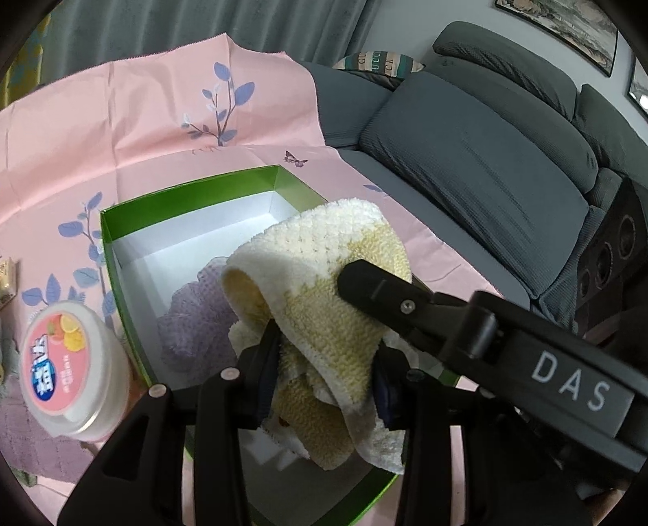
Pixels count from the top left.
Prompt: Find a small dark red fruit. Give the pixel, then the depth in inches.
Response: No small dark red fruit visible.

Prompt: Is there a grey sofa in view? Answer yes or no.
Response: Yes.

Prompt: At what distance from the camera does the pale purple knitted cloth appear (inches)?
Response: 6.5 inches.

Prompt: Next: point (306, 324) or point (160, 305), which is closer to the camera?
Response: Point (306, 324).

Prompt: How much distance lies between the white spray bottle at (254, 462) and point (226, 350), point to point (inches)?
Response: Not visible.

